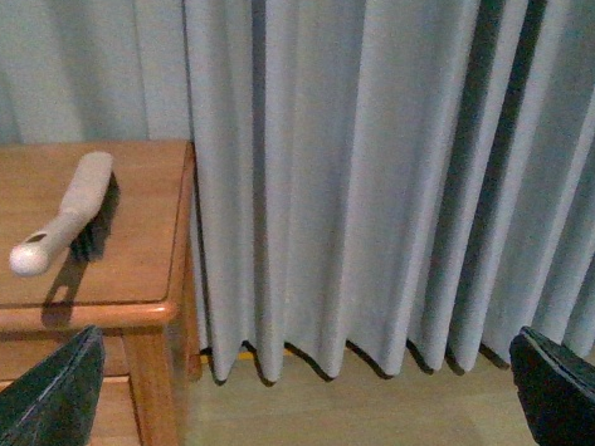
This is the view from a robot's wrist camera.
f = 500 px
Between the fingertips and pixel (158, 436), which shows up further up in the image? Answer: The fingertips
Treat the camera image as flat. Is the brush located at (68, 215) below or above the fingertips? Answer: Above
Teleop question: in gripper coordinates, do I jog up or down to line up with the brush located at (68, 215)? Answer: Down
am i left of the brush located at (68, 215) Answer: No
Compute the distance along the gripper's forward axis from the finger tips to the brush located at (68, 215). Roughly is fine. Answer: 30 centimeters
